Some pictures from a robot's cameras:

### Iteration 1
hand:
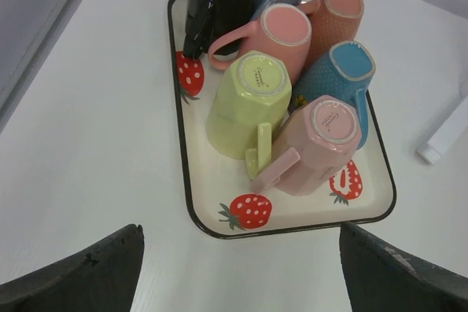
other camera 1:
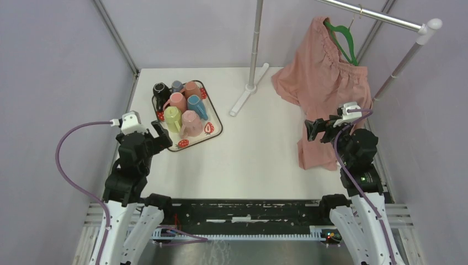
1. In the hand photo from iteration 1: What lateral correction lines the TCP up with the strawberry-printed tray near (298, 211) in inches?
3 inches right.

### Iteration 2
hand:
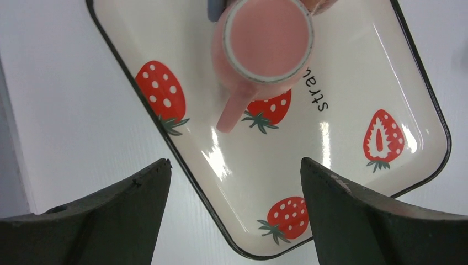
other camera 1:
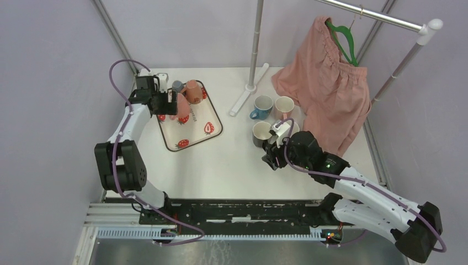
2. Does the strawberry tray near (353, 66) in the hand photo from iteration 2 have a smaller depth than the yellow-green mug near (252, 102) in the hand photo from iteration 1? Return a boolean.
True
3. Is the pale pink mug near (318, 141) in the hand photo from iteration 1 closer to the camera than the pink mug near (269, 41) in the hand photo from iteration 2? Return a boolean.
False
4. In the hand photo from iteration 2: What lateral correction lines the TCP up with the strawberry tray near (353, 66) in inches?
5 inches right.
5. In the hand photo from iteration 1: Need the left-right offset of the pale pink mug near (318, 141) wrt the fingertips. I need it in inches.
3 inches right.
